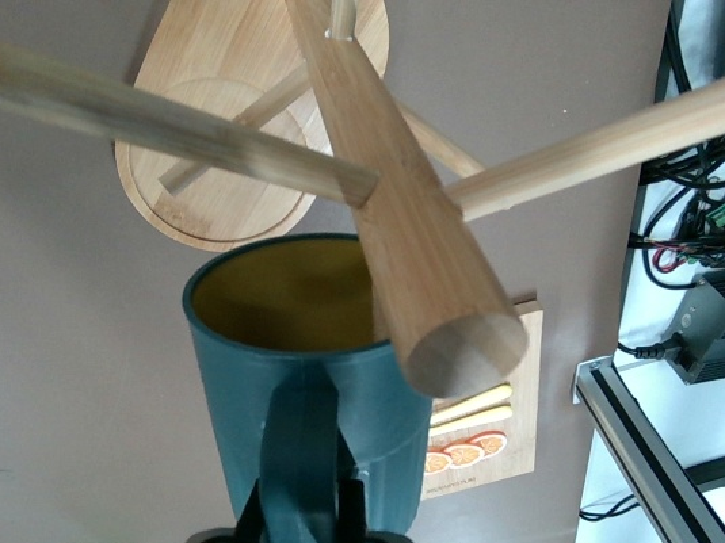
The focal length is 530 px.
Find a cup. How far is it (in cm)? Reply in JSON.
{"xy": [313, 405], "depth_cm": 12.6}
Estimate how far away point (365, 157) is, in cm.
13.5
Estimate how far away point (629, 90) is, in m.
0.38
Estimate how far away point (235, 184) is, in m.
0.37
